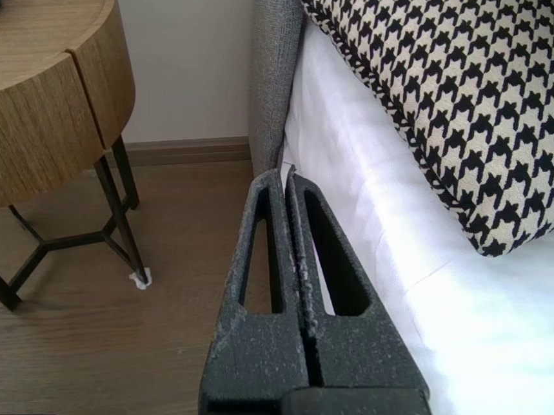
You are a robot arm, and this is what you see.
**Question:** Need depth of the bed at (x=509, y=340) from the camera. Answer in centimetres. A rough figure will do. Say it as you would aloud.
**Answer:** Twenty-three centimetres

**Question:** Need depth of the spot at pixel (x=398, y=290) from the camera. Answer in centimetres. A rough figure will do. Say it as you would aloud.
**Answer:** Twenty-six centimetres

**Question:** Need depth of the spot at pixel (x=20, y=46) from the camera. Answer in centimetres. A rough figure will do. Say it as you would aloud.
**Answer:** Forty-two centimetres

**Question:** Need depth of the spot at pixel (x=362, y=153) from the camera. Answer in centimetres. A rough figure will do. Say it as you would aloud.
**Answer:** Thirty-one centimetres

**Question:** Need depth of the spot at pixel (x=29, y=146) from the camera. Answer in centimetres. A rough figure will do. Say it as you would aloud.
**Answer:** Forty-two centimetres

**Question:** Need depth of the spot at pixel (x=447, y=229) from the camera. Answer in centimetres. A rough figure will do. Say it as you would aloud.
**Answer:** Twenty-six centimetres

